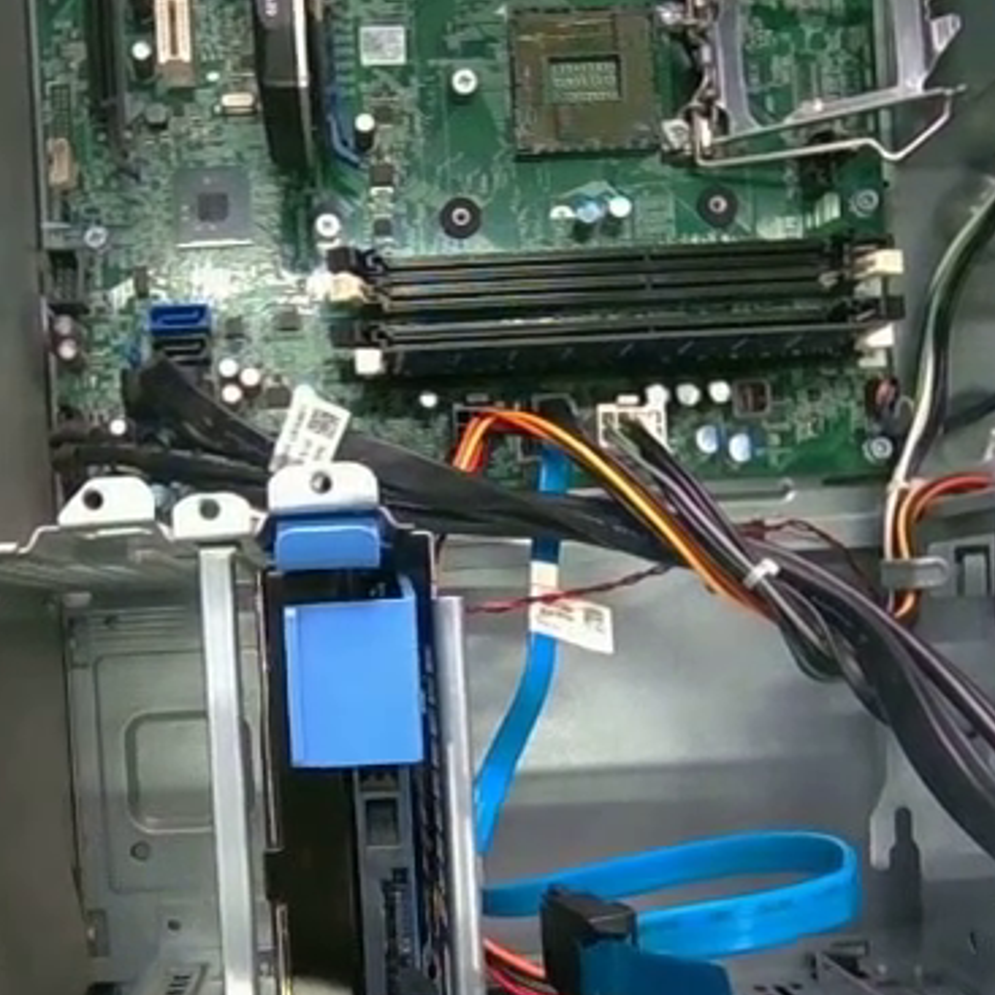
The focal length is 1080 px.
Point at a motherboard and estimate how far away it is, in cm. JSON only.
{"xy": [421, 201], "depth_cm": 31.2}
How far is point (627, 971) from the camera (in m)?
0.179
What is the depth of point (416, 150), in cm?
31.1
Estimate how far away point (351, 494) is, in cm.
16.9
